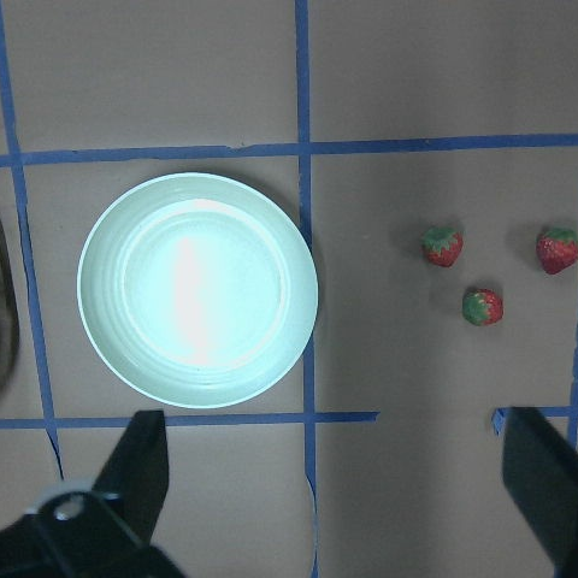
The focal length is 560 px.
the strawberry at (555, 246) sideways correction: right 18.9 centimeters
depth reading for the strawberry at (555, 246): 44.5 centimeters
